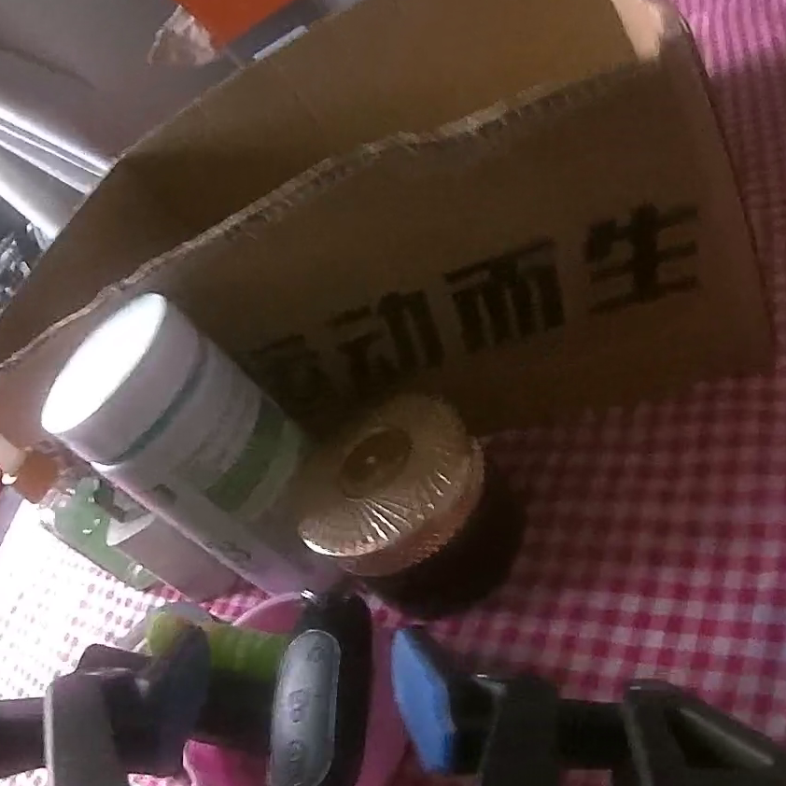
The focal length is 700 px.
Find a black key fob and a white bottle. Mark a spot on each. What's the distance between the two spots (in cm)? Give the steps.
Black key fob: at (321, 700), depth ≈ 12.6 cm
White bottle: at (166, 417), depth ≈ 16.0 cm
Difference across the image ≈ 6.6 cm
Depth difference = 16.0 − 12.6 = 3.4 cm
Distance = √(difference across the image² + depth difference²) = √(6.6² + 3.4²) = 7.4 cm
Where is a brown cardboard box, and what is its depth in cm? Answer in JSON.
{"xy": [472, 194], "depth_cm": 12.9}
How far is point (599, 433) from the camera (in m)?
0.186
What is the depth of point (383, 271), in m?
0.150
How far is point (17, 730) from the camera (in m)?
0.082
